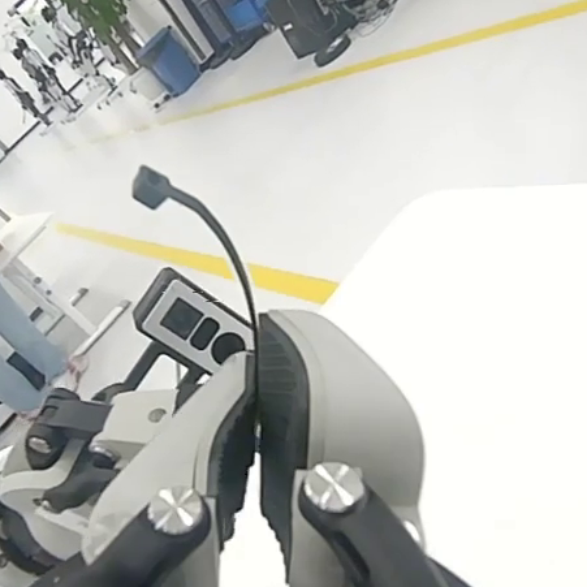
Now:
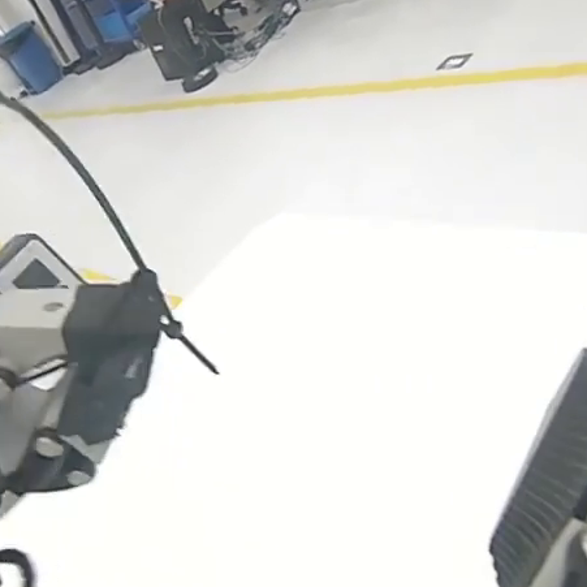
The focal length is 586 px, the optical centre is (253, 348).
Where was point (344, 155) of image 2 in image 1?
[495, 106]
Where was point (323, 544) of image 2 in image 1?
[495, 555]
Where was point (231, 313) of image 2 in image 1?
[378, 307]
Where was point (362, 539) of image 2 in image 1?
[540, 552]
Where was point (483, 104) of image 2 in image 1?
out of view
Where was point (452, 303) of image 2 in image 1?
out of view
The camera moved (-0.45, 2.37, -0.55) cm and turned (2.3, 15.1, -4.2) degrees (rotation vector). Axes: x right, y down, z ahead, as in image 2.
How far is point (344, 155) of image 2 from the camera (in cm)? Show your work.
Match in image 1: (495, 106)
Lens distortion: small
Corrected for the turn = (495, 106) rotated by (-2.3, -15.1, 4.2) degrees = (341, 160)
Disparity in y = 160 − 155 = 5 px, too small to triangulate
Depth by eye ≈ 236.6 cm
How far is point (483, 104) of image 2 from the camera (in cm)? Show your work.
Match in image 1: out of view, so can't triangulate
Depth by eye ≈ 221.4 cm
